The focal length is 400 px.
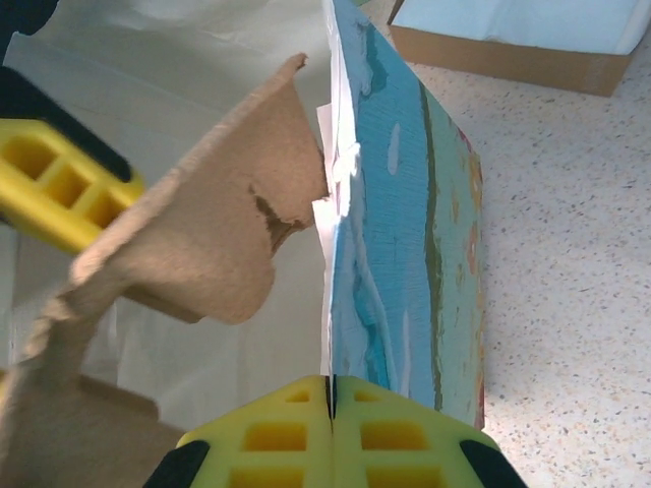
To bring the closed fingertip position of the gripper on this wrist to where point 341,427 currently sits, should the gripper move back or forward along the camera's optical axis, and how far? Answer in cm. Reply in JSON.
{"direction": "back", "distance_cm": 2.6}

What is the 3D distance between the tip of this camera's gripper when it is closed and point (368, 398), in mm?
16

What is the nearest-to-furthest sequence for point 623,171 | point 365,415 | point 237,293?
1. point 365,415
2. point 237,293
3. point 623,171

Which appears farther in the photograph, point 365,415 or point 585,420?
point 585,420

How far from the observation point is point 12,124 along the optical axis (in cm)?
9.6

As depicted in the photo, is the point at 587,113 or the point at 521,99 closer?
the point at 587,113

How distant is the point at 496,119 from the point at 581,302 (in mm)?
184

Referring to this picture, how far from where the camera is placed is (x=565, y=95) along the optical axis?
0.36 meters

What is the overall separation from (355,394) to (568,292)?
1.042ft

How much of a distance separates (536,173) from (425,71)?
0.16 meters

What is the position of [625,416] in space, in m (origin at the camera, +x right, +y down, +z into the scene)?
(0.227, 0.128, 0.300)

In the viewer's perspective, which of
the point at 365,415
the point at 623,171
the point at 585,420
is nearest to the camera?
the point at 365,415

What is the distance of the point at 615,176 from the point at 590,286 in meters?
0.10

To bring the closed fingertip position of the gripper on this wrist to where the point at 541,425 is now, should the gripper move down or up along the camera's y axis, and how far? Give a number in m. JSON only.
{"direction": "down", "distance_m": 0.109}

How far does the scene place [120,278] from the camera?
0.09 meters

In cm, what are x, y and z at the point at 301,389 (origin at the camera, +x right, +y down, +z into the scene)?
(-0.5, 2.9, 8.1)

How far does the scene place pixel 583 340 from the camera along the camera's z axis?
320 millimetres

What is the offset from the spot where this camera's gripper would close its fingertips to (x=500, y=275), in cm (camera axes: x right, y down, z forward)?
(15.3, -1.1, 26.0)

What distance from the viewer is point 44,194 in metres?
0.10

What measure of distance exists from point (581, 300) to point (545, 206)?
0.278 ft

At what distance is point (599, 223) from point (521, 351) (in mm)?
126

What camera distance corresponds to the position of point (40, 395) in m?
0.09

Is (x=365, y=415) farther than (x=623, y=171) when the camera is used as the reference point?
No

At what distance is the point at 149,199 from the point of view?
87mm

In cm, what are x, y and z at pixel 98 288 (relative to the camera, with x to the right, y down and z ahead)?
(-5.1, 0.9, 8.9)

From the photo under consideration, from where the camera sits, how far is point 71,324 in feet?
0.30

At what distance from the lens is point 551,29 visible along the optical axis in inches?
12.96
